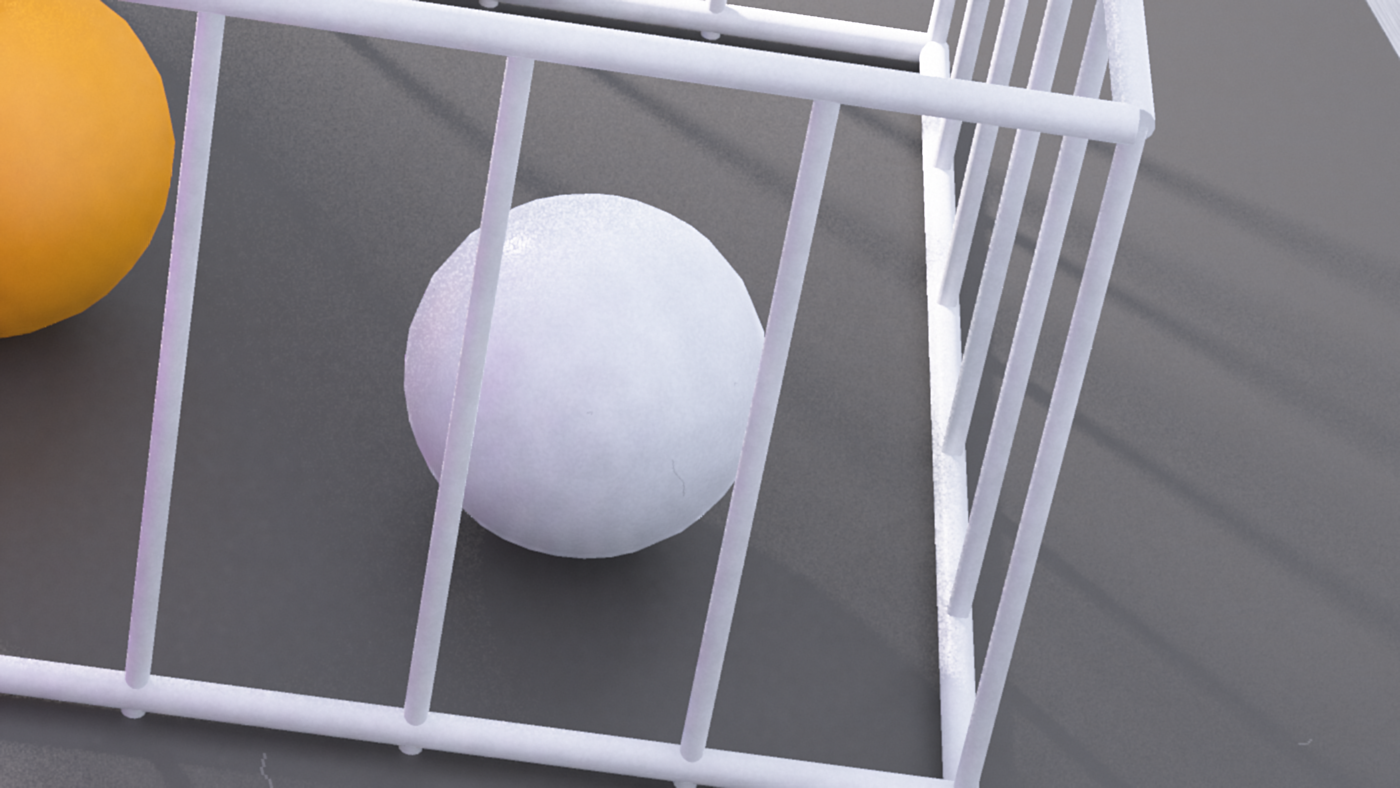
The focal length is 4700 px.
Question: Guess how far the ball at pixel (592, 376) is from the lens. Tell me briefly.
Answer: It's 79.1 centimetres away.

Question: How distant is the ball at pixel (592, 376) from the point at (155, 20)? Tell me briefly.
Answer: Roughly 19.6 centimetres in a straight line.

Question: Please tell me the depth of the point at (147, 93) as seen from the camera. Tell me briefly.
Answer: 83.7 centimetres from the camera.

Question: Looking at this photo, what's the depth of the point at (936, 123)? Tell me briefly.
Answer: The camera is 95.0 centimetres from the point at (936, 123).

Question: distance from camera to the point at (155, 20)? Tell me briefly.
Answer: Its depth is about 94.8 centimetres.

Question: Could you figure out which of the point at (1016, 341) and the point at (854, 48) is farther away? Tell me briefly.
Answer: Looks like the point at (854, 48).

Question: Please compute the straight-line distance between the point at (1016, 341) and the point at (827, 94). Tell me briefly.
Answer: Roughly 10.0 centimetres in a straight line.

